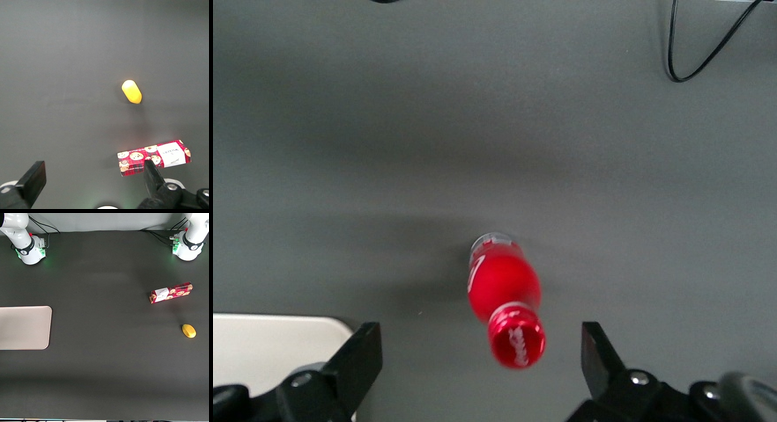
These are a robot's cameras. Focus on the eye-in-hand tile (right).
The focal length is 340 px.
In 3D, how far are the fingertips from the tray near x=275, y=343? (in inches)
11.2

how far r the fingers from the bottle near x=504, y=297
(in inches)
1.7

